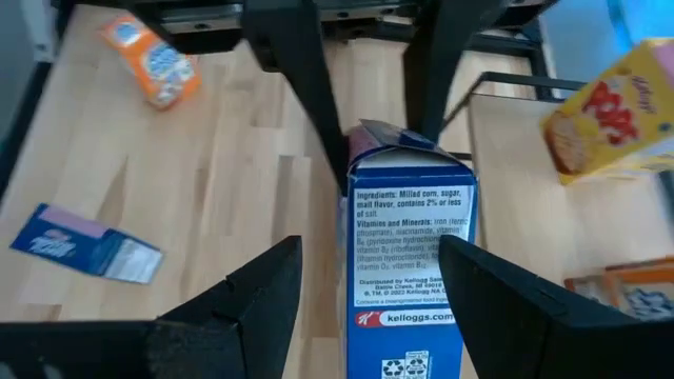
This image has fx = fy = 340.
Tell me the sideways distance I'd have to cover to line up with the yellow box near (607, 131).
Answer: Right: 21.0 cm
What's the forward offset of the orange cereal box near (164, 70) from the fingertips along the tool axis?
Answer: 34.4 cm
I'm trying to aim at the orange cereal box near (164, 70) — tell me the sideways and up/down shift.
Answer: Left: 23.1 cm, then up: 4.7 cm
